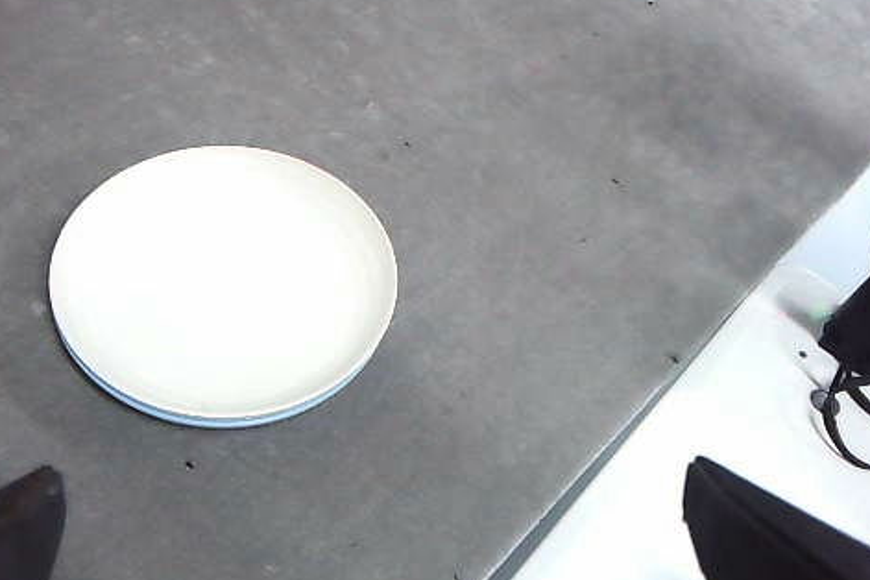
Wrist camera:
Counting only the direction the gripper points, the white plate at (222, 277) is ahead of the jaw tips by 0.382 metres.
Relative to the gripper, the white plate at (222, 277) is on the left.
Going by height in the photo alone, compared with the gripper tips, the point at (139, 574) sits lower.
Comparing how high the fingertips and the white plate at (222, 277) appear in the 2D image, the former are lower.
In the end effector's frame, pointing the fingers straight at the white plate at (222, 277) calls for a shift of 0.097 metres to the left and 0.107 metres down.
